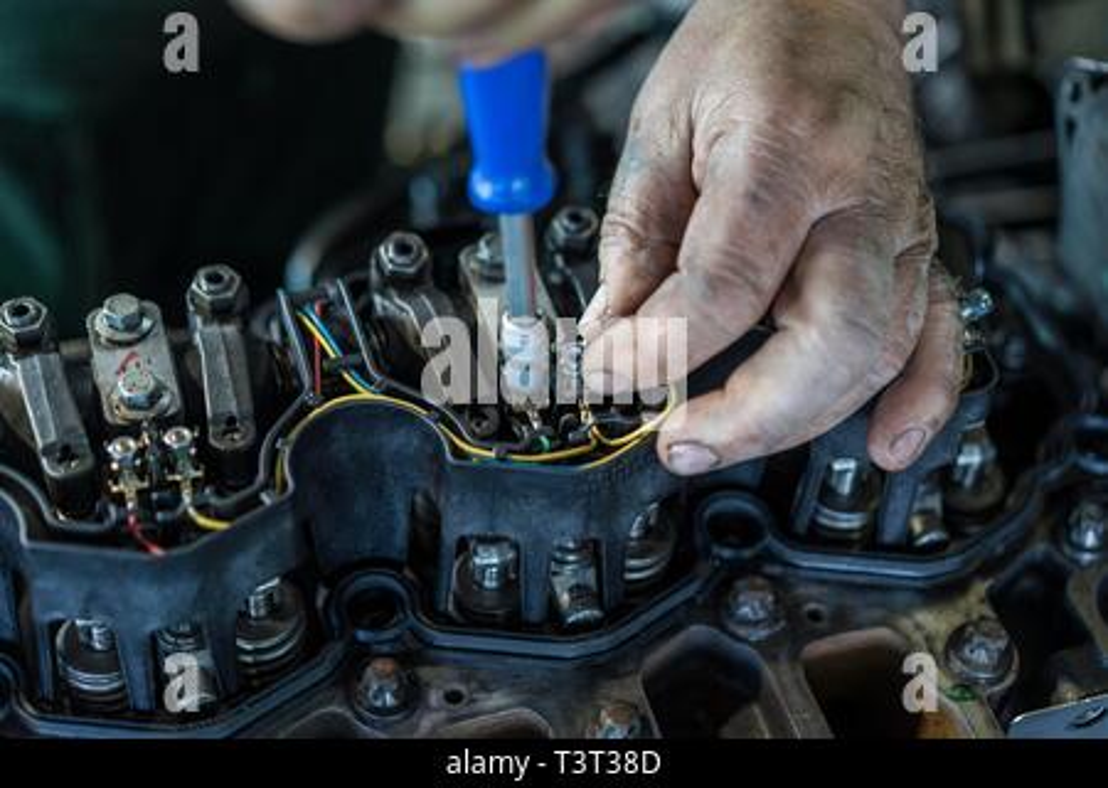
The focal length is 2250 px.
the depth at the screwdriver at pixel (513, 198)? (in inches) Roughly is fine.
30in from the camera.

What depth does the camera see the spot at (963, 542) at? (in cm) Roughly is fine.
I'd say 96cm.

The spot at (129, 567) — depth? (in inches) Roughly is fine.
Depth: 31in.

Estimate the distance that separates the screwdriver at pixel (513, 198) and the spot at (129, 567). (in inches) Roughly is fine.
Looks like 8in.

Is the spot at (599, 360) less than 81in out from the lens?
yep

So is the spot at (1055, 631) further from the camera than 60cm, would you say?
yep

